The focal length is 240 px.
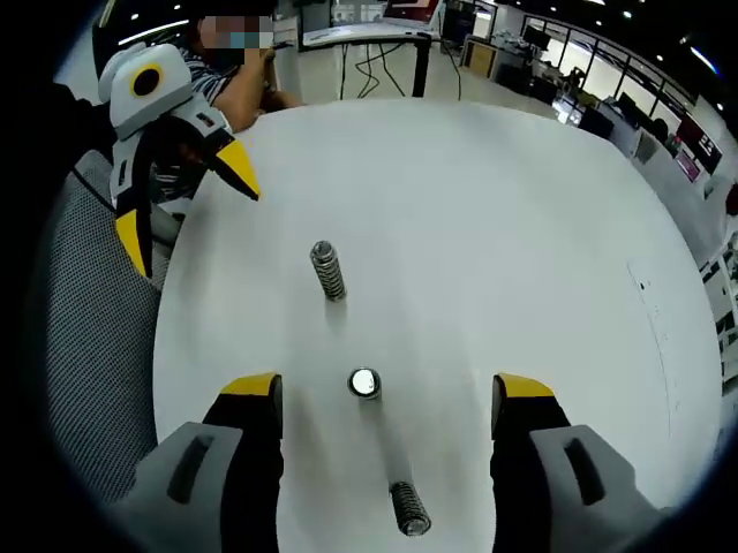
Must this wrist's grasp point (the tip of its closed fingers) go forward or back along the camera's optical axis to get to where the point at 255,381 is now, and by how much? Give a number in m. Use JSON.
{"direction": "back", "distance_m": 0.045}

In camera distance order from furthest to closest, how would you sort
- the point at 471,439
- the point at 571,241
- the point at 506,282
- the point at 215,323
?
1. the point at 571,241
2. the point at 506,282
3. the point at 215,323
4. the point at 471,439

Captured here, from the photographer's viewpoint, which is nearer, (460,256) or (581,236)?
(460,256)

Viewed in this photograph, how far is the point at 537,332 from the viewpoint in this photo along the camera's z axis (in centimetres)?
17.1

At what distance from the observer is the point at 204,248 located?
0.210m

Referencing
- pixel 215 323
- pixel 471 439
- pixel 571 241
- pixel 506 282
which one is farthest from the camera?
pixel 571 241

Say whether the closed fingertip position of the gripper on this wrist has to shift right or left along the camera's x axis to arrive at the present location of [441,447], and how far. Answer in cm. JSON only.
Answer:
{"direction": "right", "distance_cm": 3.8}

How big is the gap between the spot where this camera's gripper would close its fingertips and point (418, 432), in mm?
49

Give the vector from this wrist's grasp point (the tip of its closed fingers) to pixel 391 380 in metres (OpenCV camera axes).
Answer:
(0.005, 0.010, 0.028)

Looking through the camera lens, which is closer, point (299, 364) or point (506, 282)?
point (299, 364)

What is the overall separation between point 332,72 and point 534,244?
339.1cm

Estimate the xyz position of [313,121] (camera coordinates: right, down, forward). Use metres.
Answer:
(-0.111, -0.259, 0.348)

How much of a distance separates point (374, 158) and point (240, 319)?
0.780ft

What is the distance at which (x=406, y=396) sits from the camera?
0.148 meters

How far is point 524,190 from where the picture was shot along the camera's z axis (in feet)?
0.876

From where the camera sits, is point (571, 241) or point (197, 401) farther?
point (571, 241)

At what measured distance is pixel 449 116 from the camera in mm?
369

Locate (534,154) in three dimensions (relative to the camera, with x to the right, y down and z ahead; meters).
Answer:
(0.271, -0.207, 0.326)

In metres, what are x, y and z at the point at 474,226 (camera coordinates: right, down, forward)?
(0.095, -0.047, 0.227)

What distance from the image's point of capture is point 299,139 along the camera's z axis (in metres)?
0.313

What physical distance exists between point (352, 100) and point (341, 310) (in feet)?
1.426

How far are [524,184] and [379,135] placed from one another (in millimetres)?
216

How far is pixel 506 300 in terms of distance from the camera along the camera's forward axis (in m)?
0.187

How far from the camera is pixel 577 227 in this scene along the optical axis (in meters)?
0.241

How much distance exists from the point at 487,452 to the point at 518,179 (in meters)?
0.320

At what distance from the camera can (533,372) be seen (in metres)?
0.153
